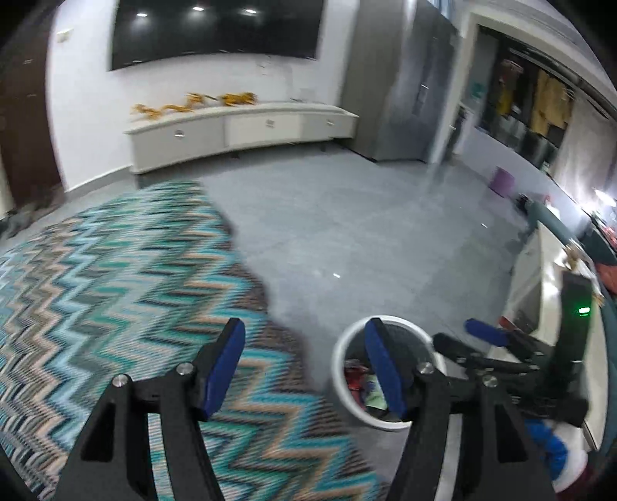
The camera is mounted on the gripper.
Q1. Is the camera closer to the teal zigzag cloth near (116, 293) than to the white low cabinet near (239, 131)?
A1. yep

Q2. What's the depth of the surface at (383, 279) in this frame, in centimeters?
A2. 95.2 centimeters

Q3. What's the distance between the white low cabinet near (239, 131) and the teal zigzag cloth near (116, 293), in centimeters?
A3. 148.4 centimeters

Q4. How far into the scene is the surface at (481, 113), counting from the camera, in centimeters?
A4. 244.7 centimeters

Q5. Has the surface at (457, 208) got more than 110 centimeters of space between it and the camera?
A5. yep

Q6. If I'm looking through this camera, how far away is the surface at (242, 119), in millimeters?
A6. 1319 millimeters

